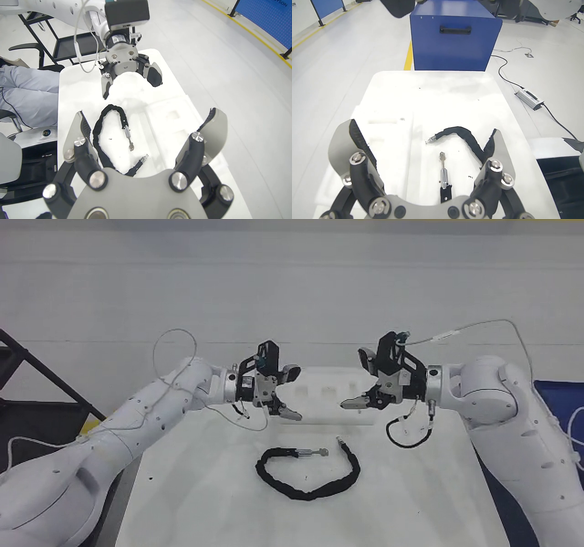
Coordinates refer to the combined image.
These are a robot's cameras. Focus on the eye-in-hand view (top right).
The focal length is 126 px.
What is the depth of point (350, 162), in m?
0.077
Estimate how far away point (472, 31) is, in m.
0.545
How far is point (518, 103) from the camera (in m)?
1.346
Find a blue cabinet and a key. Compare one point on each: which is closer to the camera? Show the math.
Blue cabinet: at (451, 36), depth ≈ 56.9 cm
Key: at (442, 158), depth ≈ 36.1 cm
Depths: 36.1 < 56.9
Answer: key
